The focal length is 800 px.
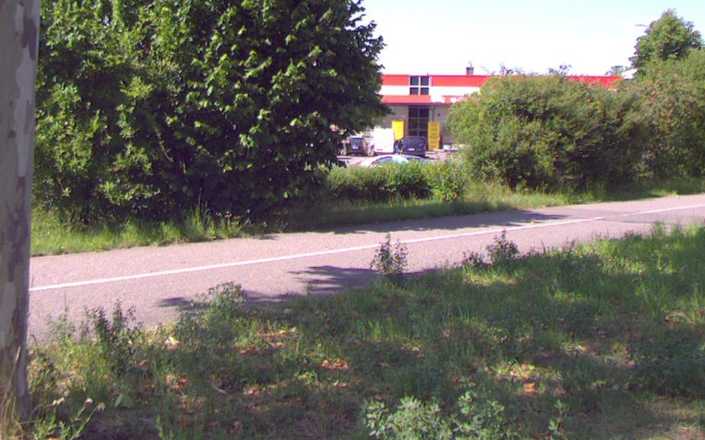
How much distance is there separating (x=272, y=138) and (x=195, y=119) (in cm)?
129

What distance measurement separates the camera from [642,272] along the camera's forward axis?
29.8 feet

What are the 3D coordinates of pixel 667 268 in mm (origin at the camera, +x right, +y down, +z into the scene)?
(3375, 471, 9582)

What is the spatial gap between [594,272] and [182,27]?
6713 mm

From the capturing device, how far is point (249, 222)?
505 inches

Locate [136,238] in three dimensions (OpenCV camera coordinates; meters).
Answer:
(-2.92, 0.26, 10.57)

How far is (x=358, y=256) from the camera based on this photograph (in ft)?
33.1

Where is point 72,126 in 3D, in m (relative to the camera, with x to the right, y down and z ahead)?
(-4.06, -1.28, 11.15)

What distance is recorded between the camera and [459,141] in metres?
23.8

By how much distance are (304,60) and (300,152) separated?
4.50 feet

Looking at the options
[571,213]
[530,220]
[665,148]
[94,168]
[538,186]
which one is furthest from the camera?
[665,148]

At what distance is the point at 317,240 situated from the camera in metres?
11.5

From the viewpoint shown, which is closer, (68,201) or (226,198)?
(68,201)

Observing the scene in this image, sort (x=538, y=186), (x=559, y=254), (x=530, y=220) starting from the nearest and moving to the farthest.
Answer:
1. (x=559, y=254)
2. (x=530, y=220)
3. (x=538, y=186)

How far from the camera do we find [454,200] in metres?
16.8

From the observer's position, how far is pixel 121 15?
1239 cm

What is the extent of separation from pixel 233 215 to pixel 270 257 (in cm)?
375

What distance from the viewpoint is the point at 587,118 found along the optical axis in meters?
21.6

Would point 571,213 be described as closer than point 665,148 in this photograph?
Yes

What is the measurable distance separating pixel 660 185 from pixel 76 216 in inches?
756

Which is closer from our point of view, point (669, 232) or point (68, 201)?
point (68, 201)

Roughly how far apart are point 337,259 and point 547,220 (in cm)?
663

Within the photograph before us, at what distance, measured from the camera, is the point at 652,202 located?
20624 mm
